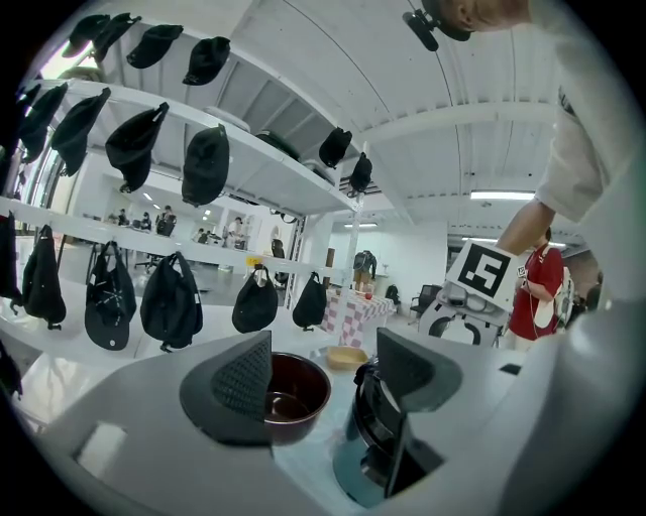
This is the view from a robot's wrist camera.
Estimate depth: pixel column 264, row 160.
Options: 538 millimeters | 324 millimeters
538 millimeters
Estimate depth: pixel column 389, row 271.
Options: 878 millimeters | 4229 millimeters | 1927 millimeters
4229 millimeters
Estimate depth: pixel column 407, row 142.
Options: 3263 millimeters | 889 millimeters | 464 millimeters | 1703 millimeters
1703 millimeters
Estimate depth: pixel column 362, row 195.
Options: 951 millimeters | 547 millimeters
951 millimeters
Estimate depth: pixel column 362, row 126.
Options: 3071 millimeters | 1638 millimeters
1638 millimeters
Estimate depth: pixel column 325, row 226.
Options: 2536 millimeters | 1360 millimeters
1360 millimeters
